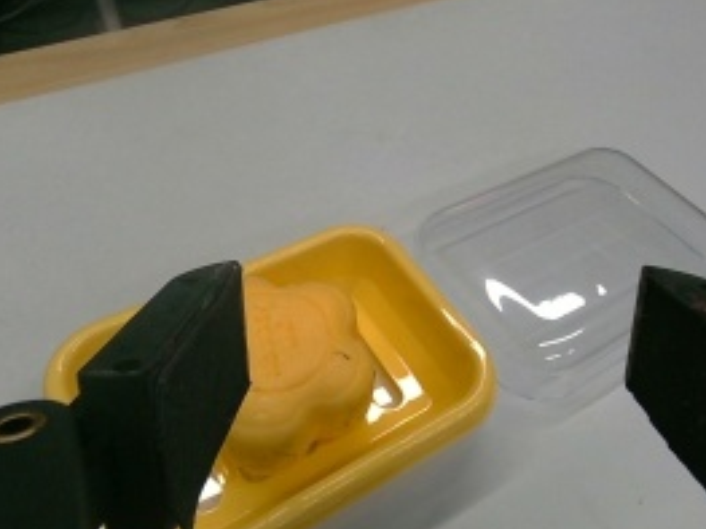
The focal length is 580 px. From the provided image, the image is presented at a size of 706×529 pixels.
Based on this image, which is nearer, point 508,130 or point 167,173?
point 167,173

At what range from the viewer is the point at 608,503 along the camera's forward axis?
19.6 centimetres

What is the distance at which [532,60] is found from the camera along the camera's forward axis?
38.3cm

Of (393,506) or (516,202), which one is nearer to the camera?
(393,506)

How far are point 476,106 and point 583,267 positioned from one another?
129 millimetres

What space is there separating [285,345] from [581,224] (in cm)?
17.5

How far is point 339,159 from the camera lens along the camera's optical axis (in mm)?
310

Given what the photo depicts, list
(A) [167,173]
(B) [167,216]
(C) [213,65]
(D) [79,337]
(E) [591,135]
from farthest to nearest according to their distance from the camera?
(C) [213,65], (E) [591,135], (A) [167,173], (B) [167,216], (D) [79,337]

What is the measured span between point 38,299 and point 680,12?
0.478 metres

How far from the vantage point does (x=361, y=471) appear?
165 mm

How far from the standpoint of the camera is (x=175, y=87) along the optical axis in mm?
347

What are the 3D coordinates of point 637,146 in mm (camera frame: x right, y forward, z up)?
(164, 327, 68)

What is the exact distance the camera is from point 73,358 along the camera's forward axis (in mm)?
188

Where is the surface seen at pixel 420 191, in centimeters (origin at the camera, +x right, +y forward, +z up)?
(3.4, 29.5, 3.7)

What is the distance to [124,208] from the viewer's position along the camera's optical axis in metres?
0.281

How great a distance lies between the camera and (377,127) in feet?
1.080

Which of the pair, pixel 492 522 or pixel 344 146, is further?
pixel 344 146

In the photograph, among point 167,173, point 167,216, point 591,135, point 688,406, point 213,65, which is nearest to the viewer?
point 688,406

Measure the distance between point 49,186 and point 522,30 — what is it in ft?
1.048

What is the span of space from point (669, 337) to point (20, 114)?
34.5cm

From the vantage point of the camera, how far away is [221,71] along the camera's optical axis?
1.182 ft

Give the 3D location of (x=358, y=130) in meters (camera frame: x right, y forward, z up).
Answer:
(0.003, 0.326, 0.075)

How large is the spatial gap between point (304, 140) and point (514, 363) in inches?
6.51
